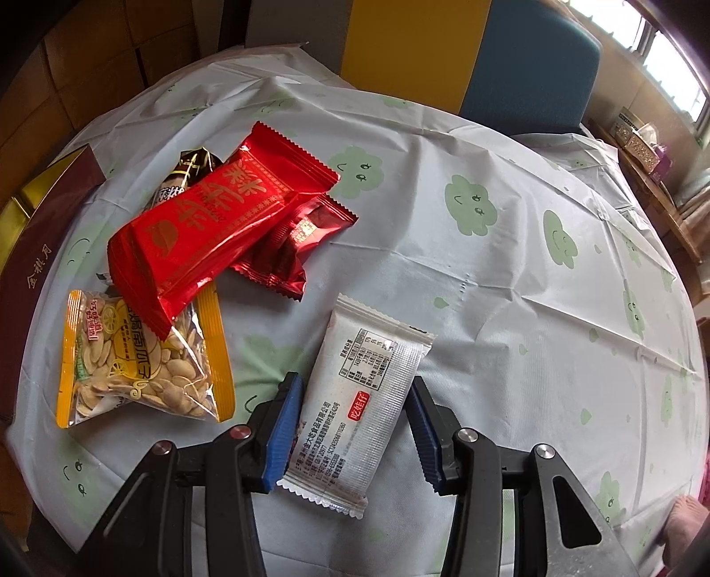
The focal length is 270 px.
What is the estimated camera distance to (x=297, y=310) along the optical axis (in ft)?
0.441

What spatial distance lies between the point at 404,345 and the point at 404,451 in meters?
0.049

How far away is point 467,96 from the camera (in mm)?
555

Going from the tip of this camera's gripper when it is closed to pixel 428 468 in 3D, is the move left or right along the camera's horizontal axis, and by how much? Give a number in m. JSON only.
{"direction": "right", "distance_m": 0.023}

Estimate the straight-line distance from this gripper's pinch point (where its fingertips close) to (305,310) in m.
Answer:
0.044

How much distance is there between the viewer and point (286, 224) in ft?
0.414

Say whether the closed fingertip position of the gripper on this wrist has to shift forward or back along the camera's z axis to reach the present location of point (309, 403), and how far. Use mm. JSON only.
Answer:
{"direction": "back", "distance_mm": 21}

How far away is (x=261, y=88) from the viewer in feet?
0.813

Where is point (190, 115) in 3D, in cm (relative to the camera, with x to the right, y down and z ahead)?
(-19.5, -23.2, 22.0)

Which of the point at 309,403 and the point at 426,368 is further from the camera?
the point at 426,368

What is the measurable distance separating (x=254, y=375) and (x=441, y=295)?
107 mm

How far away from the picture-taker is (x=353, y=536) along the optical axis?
0.090 meters

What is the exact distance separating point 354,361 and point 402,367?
0.021 m

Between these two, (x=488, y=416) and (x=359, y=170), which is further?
(x=359, y=170)

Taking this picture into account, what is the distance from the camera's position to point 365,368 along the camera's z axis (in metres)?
0.116

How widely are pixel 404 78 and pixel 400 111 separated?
22.36 inches

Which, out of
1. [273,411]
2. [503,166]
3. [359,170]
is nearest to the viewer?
[273,411]

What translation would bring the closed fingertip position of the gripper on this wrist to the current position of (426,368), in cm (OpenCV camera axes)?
(3.5, -0.7, 0.1)

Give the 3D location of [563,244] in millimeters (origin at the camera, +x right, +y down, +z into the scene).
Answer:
(188, -58, 185)

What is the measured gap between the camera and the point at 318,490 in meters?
0.096

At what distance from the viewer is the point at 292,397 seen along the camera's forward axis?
0.328ft

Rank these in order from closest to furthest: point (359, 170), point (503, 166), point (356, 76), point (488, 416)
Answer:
1. point (488, 416)
2. point (359, 170)
3. point (503, 166)
4. point (356, 76)

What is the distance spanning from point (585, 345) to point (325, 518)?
200mm

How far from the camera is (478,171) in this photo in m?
0.205

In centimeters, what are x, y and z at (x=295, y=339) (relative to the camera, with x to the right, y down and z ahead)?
(-2.7, 1.4, 12.8)

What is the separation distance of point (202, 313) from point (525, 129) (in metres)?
0.909

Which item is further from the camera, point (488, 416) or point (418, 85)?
point (418, 85)
